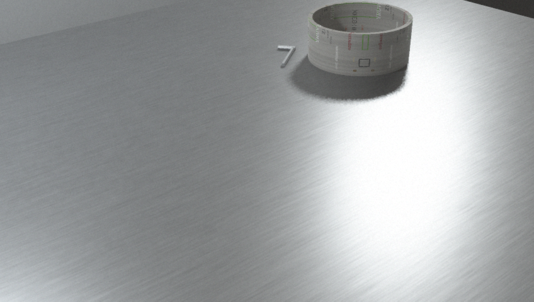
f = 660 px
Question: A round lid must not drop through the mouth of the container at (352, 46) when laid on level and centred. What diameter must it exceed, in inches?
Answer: 4.3 inches

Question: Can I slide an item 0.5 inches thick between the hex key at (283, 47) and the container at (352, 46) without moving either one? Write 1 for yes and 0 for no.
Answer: 1

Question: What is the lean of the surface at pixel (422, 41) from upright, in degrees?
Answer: 90°

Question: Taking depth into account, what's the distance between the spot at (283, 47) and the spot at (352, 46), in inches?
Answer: 4.6 inches

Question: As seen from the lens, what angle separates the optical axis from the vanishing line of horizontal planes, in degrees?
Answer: 29°

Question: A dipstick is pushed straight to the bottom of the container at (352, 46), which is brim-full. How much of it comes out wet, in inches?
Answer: 1.7 inches

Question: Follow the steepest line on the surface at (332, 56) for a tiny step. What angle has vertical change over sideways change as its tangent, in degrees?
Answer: 89°

